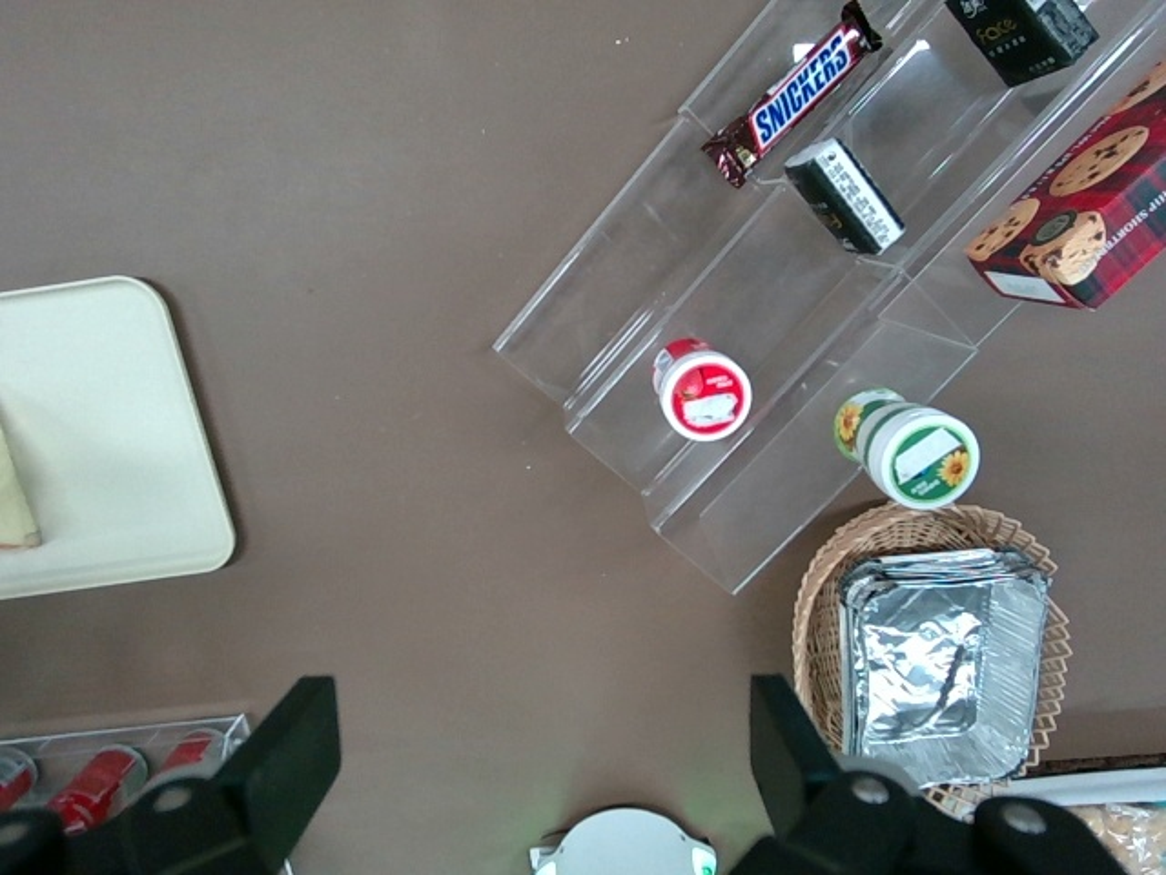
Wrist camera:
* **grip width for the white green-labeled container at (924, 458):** 4.9 centimeters
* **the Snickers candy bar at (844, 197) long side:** 7.2 centimeters
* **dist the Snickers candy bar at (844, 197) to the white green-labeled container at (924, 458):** 15.2 centimeters
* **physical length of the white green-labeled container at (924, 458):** 9.1 centimeters
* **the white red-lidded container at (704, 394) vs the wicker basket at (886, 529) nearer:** the white red-lidded container
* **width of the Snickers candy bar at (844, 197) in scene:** 3.8 centimeters
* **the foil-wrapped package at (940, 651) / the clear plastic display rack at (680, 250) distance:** 40.0 centimeters
